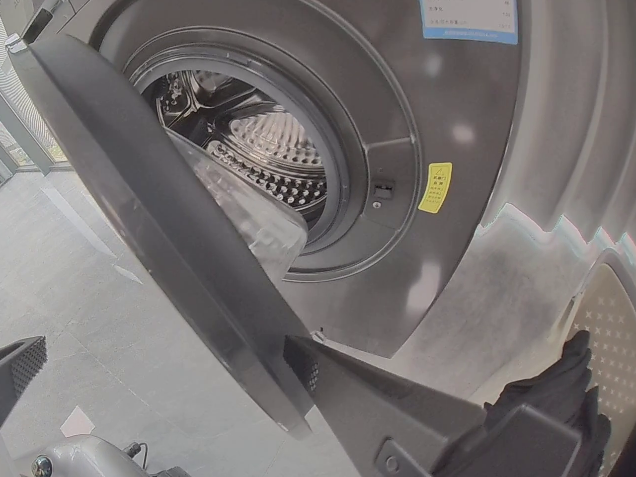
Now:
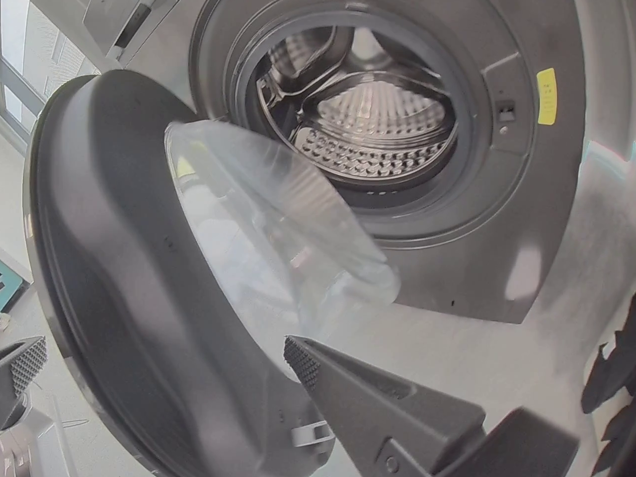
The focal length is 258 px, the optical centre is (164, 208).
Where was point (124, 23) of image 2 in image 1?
[29, 23]
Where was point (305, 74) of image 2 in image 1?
[222, 91]
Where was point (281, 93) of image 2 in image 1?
[197, 104]
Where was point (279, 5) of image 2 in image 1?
[166, 39]
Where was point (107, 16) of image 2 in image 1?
[18, 10]
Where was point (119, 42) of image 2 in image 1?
[25, 38]
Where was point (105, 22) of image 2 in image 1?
[17, 16]
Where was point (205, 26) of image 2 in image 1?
[99, 43]
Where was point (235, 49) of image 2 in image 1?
[125, 72]
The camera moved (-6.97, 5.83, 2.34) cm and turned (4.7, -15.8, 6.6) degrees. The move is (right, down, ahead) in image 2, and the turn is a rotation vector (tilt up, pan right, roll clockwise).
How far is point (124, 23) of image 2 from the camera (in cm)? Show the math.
In image 1: (29, 23)
Lens distortion: too large to triangulate
Depth ≈ 33.5 cm
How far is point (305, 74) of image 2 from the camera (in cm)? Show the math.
In image 1: (222, 91)
Lens distortion: too large to triangulate
Depth ≈ 52.1 cm
